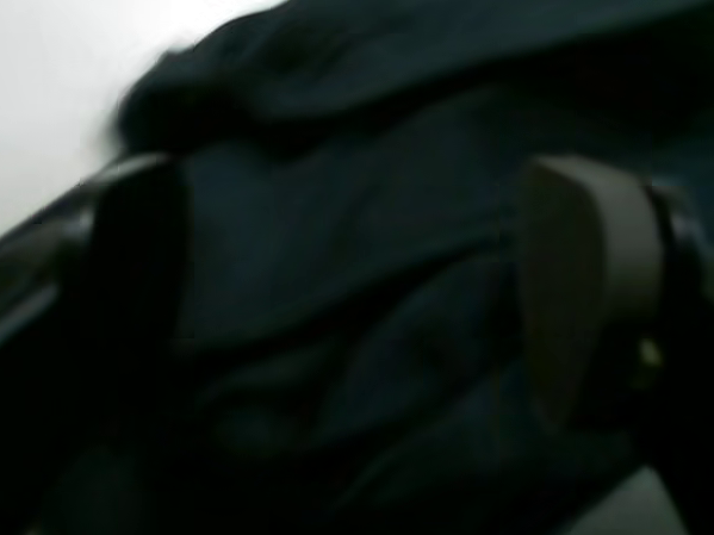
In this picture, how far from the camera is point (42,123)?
Point (42,123) sits about 19.6 cm away.

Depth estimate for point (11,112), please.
Maybe 19.6 cm.

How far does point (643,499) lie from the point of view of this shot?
Roughly 18.2 cm from the viewpoint.

